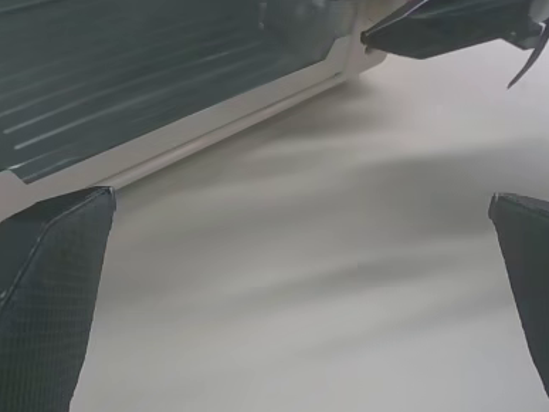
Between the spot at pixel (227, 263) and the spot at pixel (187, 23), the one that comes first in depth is the spot at pixel (227, 263).
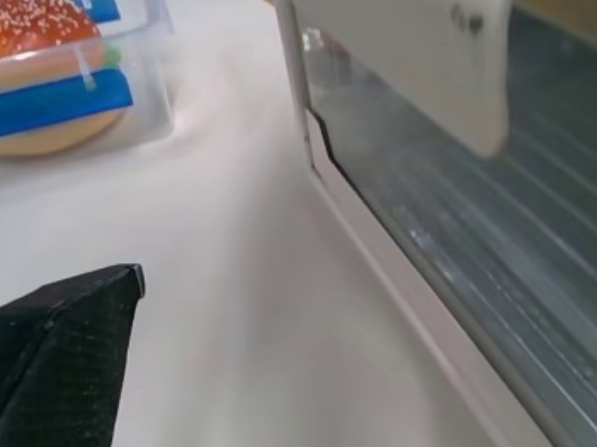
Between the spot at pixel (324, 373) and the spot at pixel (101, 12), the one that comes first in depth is the spot at pixel (324, 373).
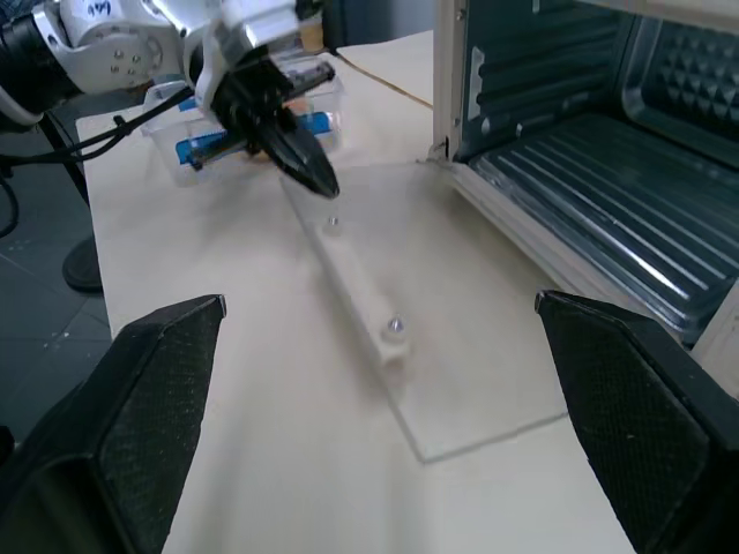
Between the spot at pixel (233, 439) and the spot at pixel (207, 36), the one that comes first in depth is the spot at pixel (233, 439).
